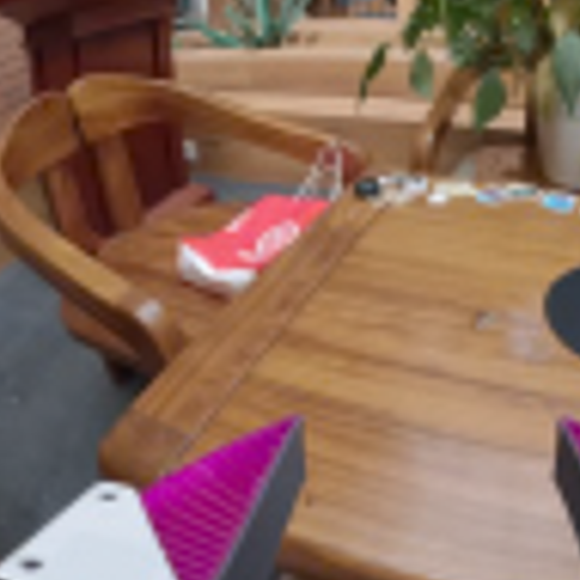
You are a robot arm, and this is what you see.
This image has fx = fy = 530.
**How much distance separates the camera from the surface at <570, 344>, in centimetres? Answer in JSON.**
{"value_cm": 48.3}

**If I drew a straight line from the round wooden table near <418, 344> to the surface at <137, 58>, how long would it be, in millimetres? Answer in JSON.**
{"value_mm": 1567}

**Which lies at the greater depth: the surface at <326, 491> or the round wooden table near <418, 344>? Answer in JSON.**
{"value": "round wooden table near <418, 344>"}

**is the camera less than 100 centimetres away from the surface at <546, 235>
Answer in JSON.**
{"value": true}

